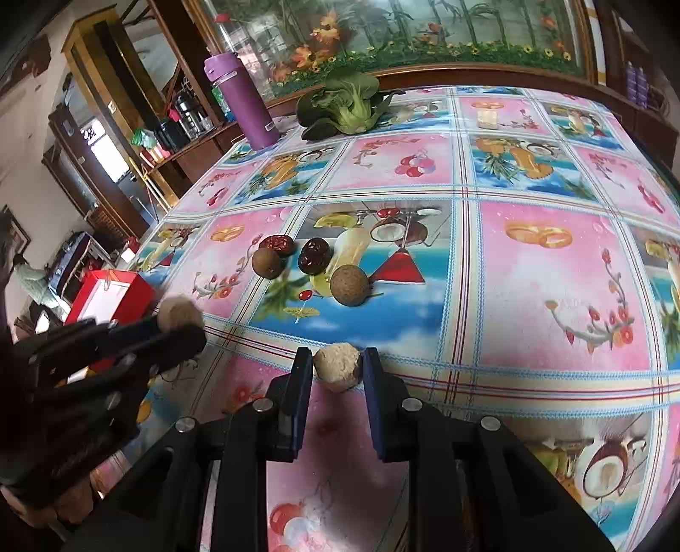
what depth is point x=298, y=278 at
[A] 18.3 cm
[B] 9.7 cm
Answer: [A] 18.3 cm
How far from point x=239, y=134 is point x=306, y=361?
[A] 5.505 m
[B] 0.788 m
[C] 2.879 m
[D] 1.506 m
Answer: [D] 1.506 m
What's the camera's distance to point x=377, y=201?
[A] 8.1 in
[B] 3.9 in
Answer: [A] 8.1 in
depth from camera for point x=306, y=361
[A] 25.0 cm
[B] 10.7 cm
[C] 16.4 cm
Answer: [B] 10.7 cm
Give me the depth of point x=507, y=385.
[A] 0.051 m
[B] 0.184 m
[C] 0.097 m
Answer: [C] 0.097 m
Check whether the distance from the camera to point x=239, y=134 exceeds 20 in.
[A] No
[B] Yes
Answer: [B] Yes
